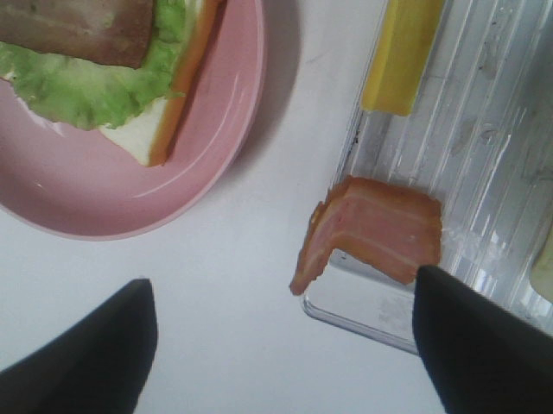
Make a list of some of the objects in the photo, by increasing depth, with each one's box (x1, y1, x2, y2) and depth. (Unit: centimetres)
1. yellow block: [362, 0, 444, 116]; 18.2 cm
2. pale yellow food piece: [530, 228, 553, 303]; 21.3 cm
3. cooked bacon slice: [0, 0, 154, 68]; 21.7 cm
4. clear plastic tray: [302, 0, 553, 353]; 21.9 cm
5. cooked bacon slice: [290, 176, 442, 295]; 22.4 cm
6. white bread slice: [99, 0, 224, 166]; 23.2 cm
7. pink plate: [0, 0, 265, 240]; 26.6 cm

